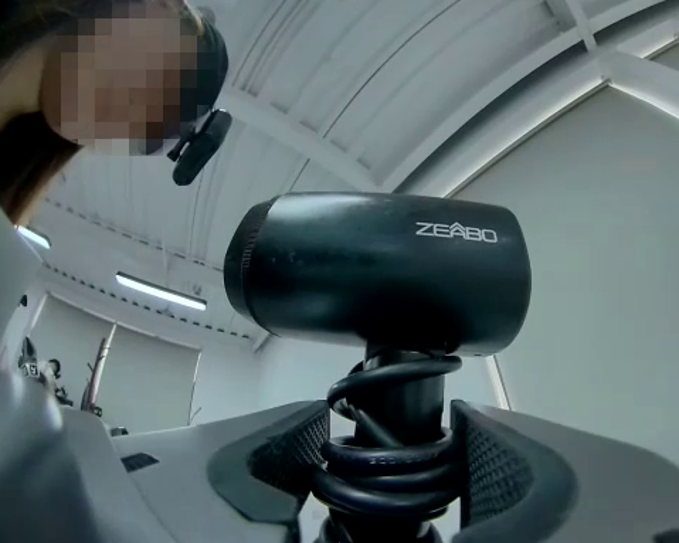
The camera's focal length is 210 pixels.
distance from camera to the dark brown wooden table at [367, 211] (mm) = Not in the image
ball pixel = Not in this picture
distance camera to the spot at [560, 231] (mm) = 727
